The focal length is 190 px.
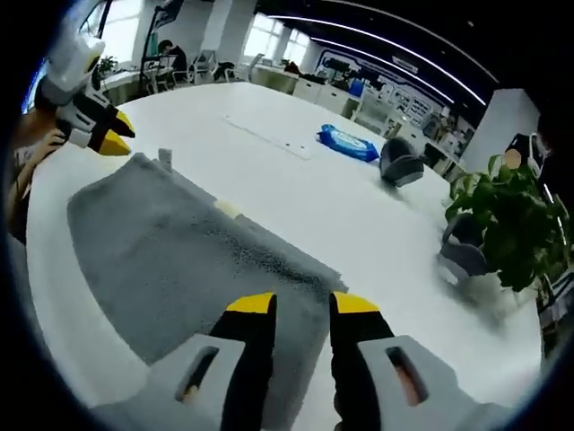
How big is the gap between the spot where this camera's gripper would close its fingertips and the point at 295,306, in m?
0.053

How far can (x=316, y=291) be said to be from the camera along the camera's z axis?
0.178m

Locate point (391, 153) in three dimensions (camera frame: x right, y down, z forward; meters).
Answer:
(0.275, -0.162, 0.486)

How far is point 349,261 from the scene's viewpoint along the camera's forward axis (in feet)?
0.756

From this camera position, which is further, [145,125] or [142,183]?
[145,125]

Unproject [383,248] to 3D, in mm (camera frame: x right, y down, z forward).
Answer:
(133, 59, 266)

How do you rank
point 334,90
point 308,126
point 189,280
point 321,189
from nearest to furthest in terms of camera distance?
point 189,280
point 321,189
point 308,126
point 334,90

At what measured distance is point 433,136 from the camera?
8.070 feet

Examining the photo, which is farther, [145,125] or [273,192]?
[145,125]

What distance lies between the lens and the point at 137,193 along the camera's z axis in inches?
7.67

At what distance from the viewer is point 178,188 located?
0.735 feet

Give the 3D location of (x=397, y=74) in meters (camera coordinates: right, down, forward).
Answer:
(3.019, -4.066, 3.982)

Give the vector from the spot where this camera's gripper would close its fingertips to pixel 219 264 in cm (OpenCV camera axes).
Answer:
(-8.9, -0.1, 4.6)

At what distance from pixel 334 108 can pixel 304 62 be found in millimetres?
4503

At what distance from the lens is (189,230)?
0.187m

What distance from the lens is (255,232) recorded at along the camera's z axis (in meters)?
0.214

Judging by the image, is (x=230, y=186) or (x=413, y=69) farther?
(x=413, y=69)

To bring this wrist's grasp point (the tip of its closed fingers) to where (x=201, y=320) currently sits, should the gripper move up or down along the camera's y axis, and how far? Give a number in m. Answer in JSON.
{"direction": "down", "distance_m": 0.041}

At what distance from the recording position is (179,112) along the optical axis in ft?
1.367

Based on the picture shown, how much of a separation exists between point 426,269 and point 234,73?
3305 mm

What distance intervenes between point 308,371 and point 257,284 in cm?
9.9

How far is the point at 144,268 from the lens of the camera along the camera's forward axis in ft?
0.452

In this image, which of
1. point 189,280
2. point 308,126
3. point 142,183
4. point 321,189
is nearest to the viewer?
point 189,280

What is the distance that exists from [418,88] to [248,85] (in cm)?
563.0

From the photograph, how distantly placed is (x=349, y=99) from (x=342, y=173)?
241.5 centimetres

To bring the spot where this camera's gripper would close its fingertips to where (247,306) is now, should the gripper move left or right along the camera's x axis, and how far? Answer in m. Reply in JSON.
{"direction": "left", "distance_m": 0.037}
